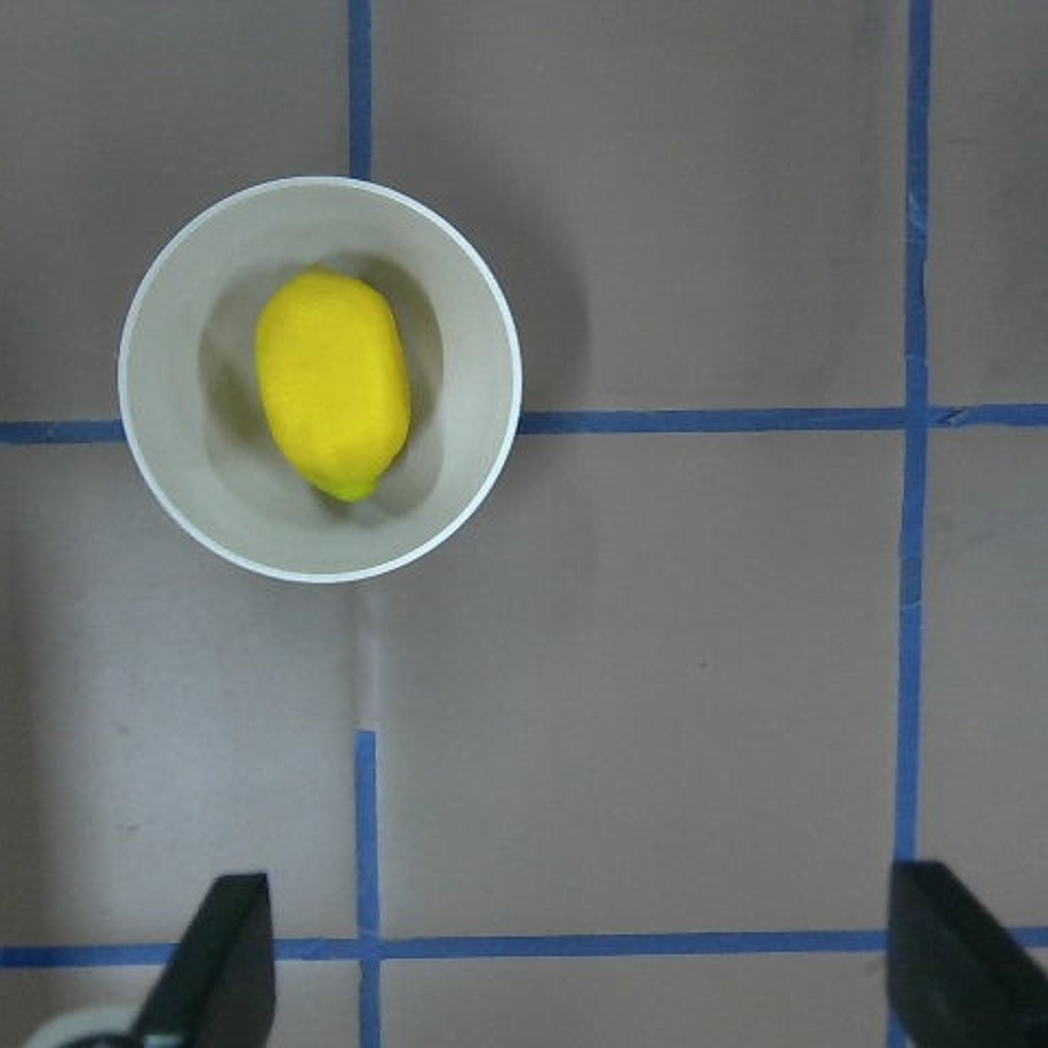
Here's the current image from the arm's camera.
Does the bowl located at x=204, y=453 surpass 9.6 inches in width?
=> No.
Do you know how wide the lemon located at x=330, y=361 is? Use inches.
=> About 2.3 inches.
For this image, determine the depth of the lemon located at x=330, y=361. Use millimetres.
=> About 392 millimetres.
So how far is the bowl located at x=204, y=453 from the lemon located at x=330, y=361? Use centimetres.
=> About 7.1 centimetres.
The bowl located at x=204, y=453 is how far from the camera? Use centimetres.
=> About 41.9 centimetres.
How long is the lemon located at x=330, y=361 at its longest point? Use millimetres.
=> About 94 millimetres.
